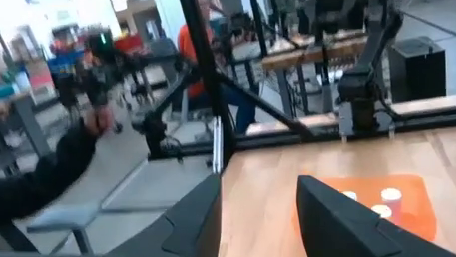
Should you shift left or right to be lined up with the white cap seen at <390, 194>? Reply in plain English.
To center on the white cap seen at <390, 194>, the arm must translate right.
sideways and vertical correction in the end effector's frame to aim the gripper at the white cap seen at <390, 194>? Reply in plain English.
The alignment correction needed for the white cap seen at <390, 194> in the end effector's frame is 23.3 centimeters right and 18.5 centimeters down.
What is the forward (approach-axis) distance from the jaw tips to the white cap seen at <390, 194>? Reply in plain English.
The approach depth from the fingertips to the white cap seen at <390, 194> is about 32.6 centimeters.
